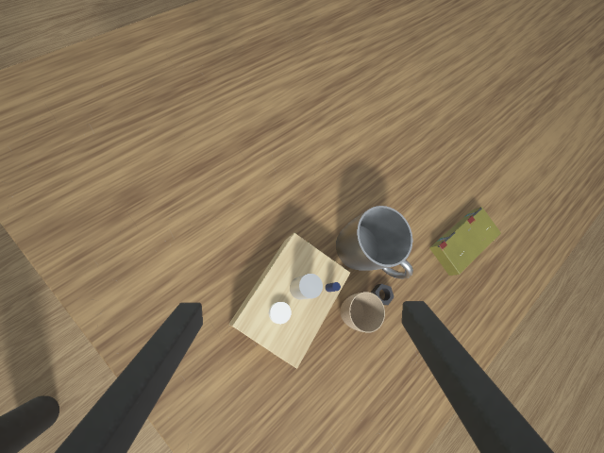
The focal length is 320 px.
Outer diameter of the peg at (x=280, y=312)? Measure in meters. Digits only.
0.023
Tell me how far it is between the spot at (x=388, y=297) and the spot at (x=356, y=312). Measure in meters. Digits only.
0.052
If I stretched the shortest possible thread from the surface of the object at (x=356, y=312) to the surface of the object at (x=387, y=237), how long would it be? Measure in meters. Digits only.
0.029
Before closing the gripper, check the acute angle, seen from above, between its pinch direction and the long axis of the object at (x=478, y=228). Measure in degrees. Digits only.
37
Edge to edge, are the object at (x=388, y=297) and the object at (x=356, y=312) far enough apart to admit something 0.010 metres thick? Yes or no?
Yes.
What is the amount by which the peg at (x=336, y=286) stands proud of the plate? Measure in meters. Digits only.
0.023
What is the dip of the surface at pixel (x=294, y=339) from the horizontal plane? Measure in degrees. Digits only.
0
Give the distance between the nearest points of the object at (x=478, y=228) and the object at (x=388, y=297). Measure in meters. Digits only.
0.099
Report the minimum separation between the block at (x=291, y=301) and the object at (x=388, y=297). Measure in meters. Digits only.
0.055
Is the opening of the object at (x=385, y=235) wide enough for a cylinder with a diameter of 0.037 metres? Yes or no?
Yes.
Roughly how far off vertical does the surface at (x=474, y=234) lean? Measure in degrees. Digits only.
90
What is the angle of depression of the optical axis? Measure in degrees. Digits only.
68
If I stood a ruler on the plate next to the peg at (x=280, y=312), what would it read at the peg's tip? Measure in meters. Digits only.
0.009
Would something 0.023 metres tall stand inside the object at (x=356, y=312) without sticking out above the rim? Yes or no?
Yes.
